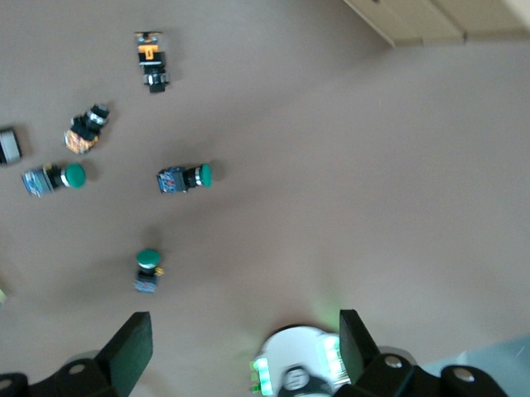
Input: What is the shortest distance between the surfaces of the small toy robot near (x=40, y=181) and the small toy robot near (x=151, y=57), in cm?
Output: 16.3cm
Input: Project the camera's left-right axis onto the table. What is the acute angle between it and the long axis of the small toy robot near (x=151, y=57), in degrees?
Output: 87 degrees
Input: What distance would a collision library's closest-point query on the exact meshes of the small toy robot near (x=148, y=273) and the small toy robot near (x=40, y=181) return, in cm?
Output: 14.9cm
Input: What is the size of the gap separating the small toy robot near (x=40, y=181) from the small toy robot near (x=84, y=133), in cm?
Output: 2.3cm
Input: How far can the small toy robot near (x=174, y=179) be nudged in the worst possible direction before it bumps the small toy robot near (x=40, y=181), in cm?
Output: 11.5cm
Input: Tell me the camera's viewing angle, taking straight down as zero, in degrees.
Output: 25 degrees
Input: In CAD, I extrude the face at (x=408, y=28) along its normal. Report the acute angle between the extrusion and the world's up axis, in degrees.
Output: 90 degrees
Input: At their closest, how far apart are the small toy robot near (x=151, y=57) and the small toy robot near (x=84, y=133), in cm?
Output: 6.8cm
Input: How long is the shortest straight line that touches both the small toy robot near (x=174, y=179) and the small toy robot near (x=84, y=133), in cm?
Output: 9.8cm
